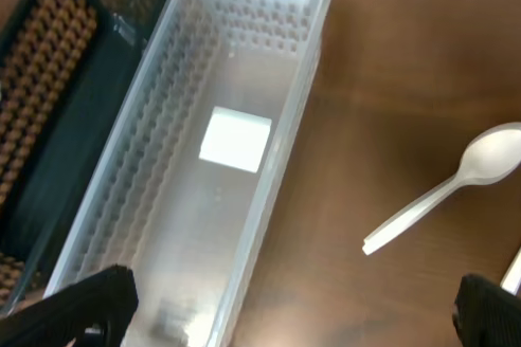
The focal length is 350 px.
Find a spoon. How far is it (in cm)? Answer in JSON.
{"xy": [495, 152], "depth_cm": 29.7}
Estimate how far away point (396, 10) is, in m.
0.35
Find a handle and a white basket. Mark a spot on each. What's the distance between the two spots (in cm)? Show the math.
Handle: pixel (417, 208), depth ≈ 30.0 cm
White basket: pixel (173, 216), depth ≈ 32.1 cm
Gap across the image ≈ 22.1 cm
Depth gap = 32.1 - 30.0 = 2.1 cm
Distance = sqrt(gap across the image^2 + depth gap^2) = sqrt(22.1^2 + 2.1^2) = 22.2 cm
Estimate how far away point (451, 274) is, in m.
0.28
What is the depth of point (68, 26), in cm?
33.0
